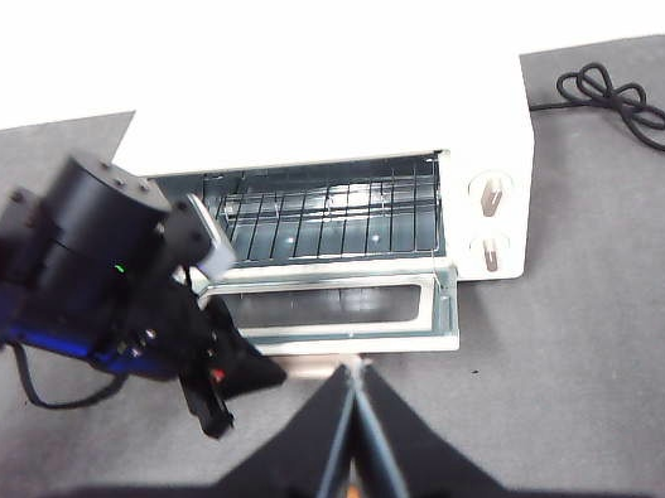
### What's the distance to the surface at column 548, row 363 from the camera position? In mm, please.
520 mm

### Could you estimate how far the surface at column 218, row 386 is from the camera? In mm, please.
424 mm

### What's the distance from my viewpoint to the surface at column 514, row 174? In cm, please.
45.3 cm

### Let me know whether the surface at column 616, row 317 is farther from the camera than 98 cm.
No

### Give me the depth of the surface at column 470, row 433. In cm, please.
49.1 cm

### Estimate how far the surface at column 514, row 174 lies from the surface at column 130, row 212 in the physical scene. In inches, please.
11.4 in

